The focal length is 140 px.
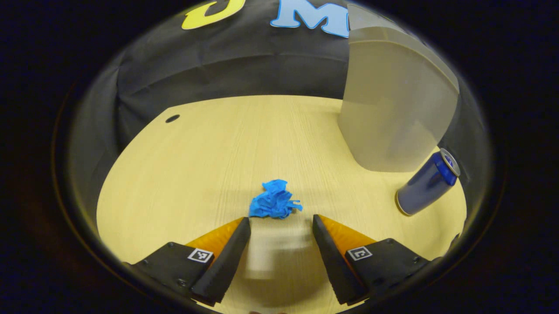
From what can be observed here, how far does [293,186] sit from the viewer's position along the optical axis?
0.189 metres

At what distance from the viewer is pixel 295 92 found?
1.769 feet

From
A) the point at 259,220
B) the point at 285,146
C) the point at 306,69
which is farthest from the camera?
the point at 306,69

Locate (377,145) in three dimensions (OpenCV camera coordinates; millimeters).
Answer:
(147, -26, 171)

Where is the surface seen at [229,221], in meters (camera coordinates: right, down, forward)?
(-0.061, 0.084, 0.148)

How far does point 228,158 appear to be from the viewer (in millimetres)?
226

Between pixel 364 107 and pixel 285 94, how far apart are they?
0.448m

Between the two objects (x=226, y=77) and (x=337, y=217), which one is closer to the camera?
(x=337, y=217)

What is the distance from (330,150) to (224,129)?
0.229 meters

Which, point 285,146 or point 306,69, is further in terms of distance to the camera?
point 306,69

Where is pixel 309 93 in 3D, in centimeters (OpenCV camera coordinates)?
(13.8, -33.9, 54.4)

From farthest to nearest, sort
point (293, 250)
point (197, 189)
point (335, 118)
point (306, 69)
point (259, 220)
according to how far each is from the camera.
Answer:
point (306, 69), point (335, 118), point (197, 189), point (259, 220), point (293, 250)

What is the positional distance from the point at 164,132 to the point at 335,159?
439mm

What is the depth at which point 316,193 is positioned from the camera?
0.181 metres

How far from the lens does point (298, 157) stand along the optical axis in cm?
23.0

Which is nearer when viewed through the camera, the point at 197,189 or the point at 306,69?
the point at 197,189

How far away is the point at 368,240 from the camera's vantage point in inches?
2.98

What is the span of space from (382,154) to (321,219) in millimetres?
148

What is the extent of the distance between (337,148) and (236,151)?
18.8 centimetres

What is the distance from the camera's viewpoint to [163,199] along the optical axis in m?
0.157

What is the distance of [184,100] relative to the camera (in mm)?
499

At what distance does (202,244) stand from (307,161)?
0.194 m

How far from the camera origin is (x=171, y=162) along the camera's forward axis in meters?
0.216
